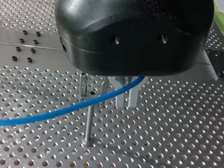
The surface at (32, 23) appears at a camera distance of 53 centimeters.
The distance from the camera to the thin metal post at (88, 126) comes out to 31 centimeters.
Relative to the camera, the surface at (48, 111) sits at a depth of 37 centimeters.
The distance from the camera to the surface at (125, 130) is 37 centimeters.
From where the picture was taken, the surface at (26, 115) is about 36 centimeters away.
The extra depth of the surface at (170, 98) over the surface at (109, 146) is 9 centimeters.
